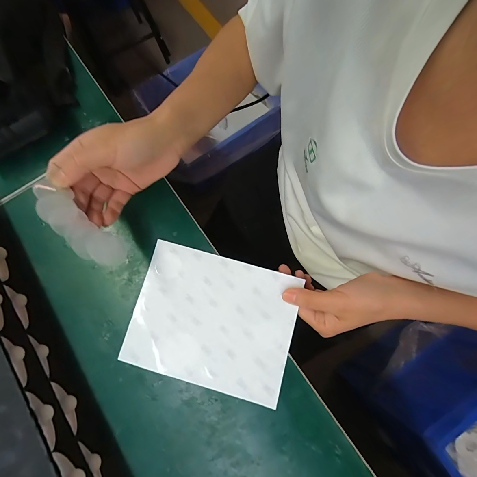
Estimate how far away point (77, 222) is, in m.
0.228
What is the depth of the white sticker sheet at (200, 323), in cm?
28.5
